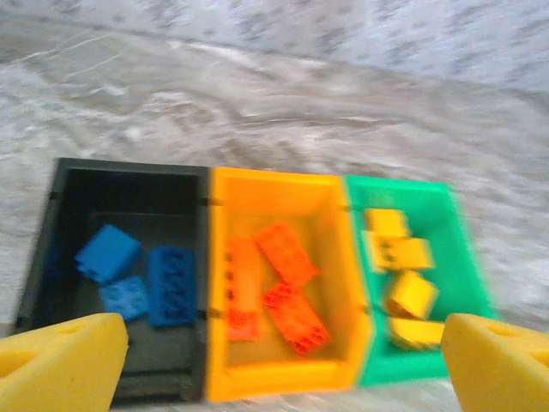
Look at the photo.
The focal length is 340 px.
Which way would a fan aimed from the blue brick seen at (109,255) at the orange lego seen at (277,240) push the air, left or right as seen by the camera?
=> right
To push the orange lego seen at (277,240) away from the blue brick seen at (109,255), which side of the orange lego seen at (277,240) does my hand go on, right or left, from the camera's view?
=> left
